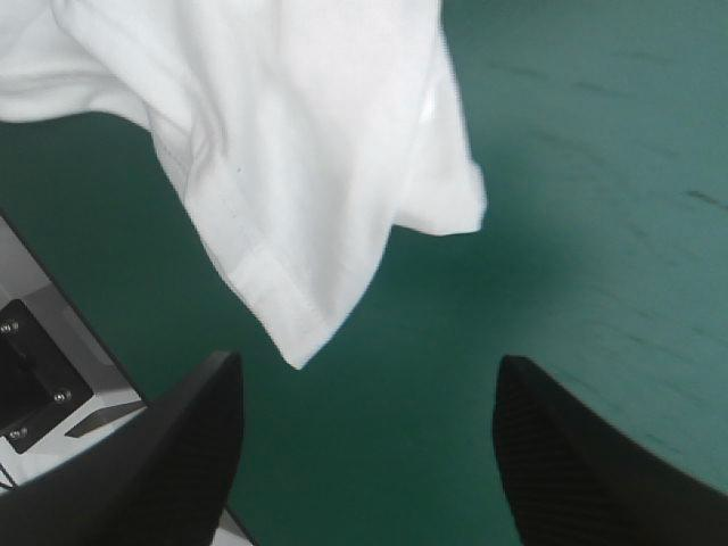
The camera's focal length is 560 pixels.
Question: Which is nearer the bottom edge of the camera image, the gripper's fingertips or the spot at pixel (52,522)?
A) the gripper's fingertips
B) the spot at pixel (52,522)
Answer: B

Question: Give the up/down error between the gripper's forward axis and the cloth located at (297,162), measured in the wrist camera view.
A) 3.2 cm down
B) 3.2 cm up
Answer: B

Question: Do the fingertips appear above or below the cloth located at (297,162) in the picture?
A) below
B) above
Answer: A

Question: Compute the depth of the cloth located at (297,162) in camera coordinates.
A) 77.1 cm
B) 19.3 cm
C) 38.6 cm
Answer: B

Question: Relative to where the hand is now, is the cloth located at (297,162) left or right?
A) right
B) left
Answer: B

